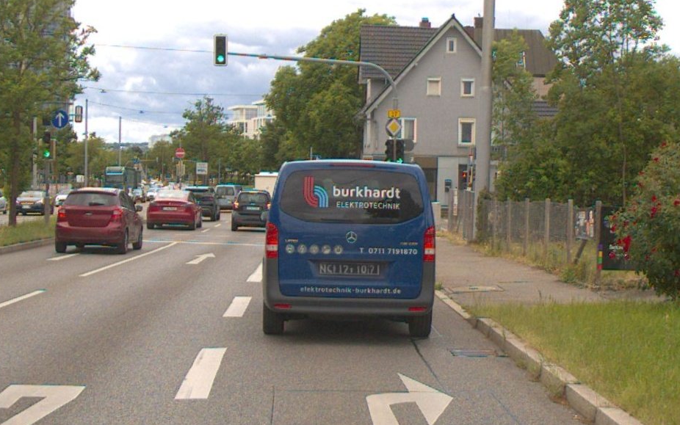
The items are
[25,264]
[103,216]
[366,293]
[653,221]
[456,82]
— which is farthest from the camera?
[456,82]

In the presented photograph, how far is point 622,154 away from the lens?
31992 mm

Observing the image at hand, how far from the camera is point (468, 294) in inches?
725

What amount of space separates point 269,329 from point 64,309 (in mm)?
3685

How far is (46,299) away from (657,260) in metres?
8.32

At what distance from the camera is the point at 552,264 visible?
2255cm

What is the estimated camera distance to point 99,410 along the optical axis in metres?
8.44

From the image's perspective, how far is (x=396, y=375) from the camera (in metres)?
10.4

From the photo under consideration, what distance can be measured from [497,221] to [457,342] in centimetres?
1782

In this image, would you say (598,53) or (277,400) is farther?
(598,53)

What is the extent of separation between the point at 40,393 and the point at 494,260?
1753 centimetres

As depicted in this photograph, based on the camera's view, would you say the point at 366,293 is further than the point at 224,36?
No

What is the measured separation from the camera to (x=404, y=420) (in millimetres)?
8254

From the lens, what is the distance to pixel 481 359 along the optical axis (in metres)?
11.4

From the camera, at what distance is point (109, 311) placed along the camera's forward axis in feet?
49.6

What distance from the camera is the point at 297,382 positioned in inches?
389

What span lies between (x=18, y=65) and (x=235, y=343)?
2274cm

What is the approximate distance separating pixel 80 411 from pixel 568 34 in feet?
83.7

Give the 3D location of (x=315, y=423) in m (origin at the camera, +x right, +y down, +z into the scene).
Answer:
(-0.17, 1.36, 8.06)

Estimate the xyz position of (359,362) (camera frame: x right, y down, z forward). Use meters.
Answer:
(0.18, 1.33, 11.03)

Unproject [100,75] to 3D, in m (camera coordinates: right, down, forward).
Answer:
(-6.71, -3.66, 33.27)

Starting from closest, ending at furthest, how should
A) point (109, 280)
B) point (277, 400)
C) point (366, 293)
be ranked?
point (277, 400) → point (366, 293) → point (109, 280)
